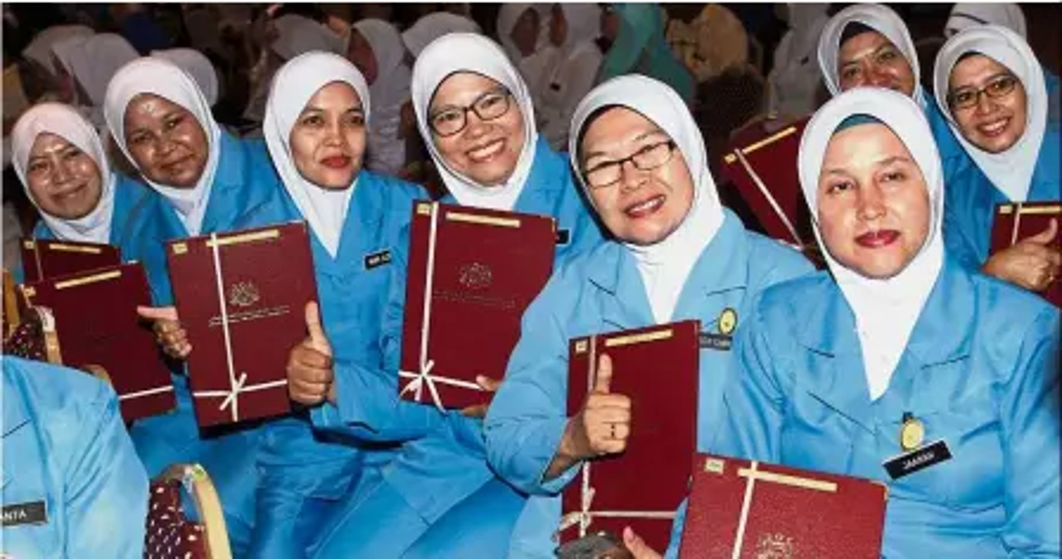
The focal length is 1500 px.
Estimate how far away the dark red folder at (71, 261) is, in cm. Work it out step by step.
Edge pixels: (21, 260), (121, 260)
Physical span ~ 25.8 cm
Span in the image = 121 - 21 = 100 px
Distance from the camera = focal length * physical span / span in the image = 1500 * 25.8 / 100 = 387.0 cm
